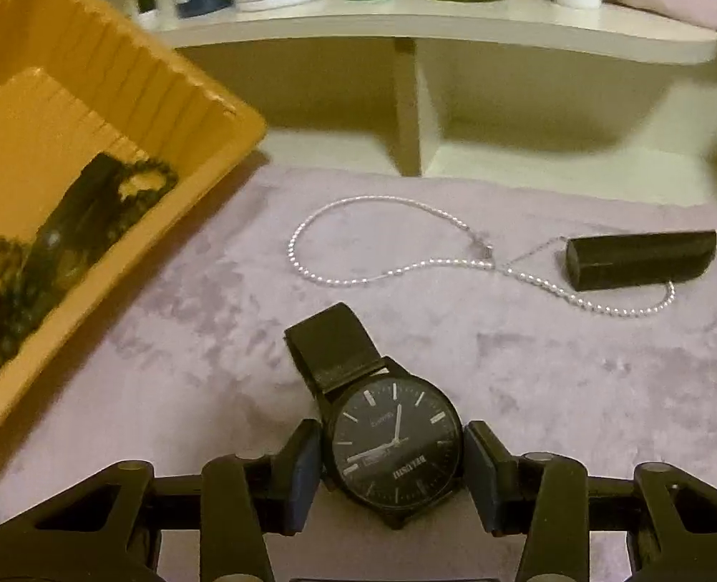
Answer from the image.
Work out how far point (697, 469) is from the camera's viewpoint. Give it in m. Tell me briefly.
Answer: Seen from the camera, point (697, 469) lies at a depth of 0.147 m.
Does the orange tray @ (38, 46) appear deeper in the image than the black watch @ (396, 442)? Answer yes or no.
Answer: Yes
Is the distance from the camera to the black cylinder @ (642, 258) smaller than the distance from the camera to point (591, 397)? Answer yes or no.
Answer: No
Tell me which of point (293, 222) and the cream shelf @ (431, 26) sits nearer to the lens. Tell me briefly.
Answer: For point (293, 222) versus the cream shelf @ (431, 26), closer to the camera is the cream shelf @ (431, 26).
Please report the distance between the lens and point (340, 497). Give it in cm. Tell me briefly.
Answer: Point (340, 497) lies at roughly 16.1 cm from the camera.
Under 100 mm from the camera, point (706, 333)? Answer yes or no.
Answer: No
